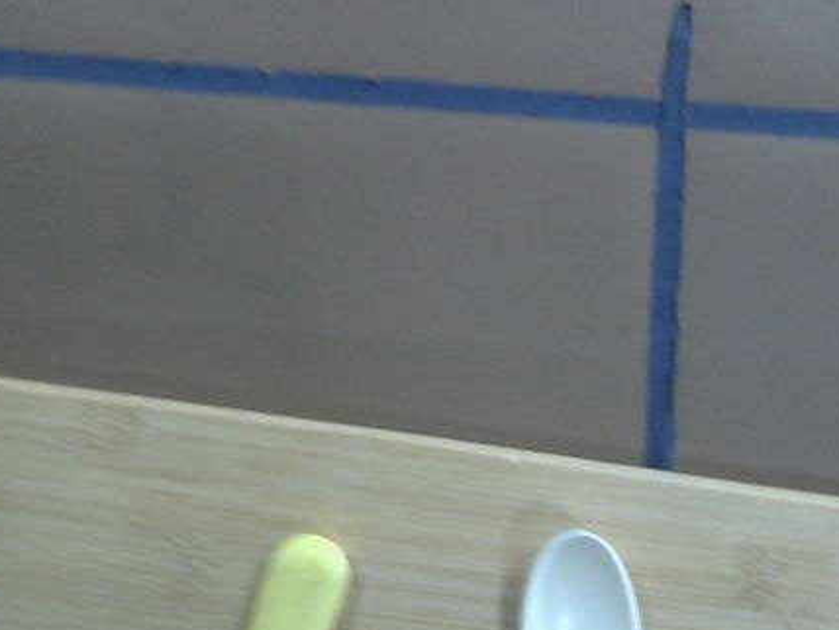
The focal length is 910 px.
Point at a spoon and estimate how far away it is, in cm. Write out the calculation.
Position in the image: (581, 609)
Endpoints: (522, 626), (640, 626)
Apparent size = 640 - 522 = 118 px
Physical size: about 3.4 cm
Distance = focal length * physical size / apparent size = 910 * 3.4 / 118 = 26.2 cm
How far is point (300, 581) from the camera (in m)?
0.254
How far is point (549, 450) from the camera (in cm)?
28.5
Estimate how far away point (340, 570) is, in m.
0.257
